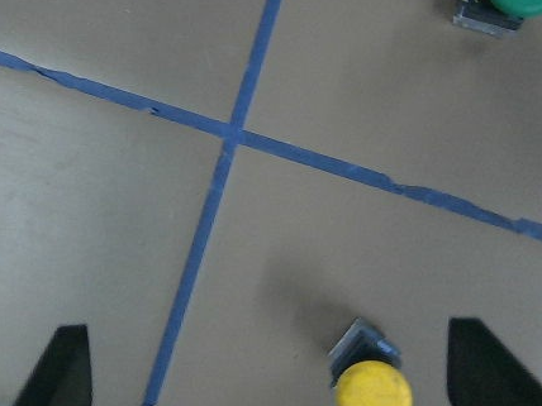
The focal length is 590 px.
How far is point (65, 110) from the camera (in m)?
0.41
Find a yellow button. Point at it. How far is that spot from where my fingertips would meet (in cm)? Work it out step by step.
Where the fingertips would meet: pixel (266, 339), depth ≈ 16.0 cm
Yellow button: pixel (372, 392), depth ≈ 30.5 cm
Forward = object depth - fingertip depth = 30.5 - 16.0 = 14.5 cm
Right of the fingertips ≈ 6.6 cm
Down from the fingertips ≈ 8.2 cm
Distance = √(forward² + right² + down²) = √(14.5² + 6.6² + 8.2²) = 17.9 cm
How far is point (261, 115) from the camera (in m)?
0.39
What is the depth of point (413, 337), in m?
0.37
